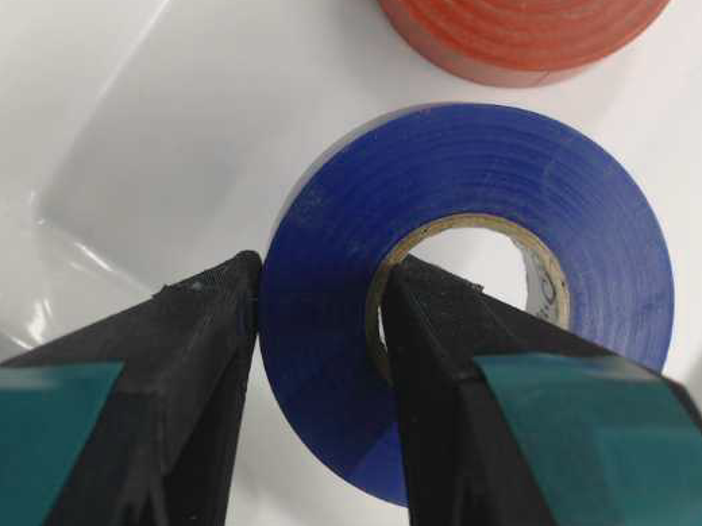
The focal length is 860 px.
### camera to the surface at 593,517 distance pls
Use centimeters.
6.7

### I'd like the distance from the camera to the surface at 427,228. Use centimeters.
13.6

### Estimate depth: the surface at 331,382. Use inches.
5.5

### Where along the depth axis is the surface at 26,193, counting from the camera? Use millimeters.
200

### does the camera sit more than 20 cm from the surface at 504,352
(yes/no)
no

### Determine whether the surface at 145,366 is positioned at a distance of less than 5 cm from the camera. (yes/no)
no

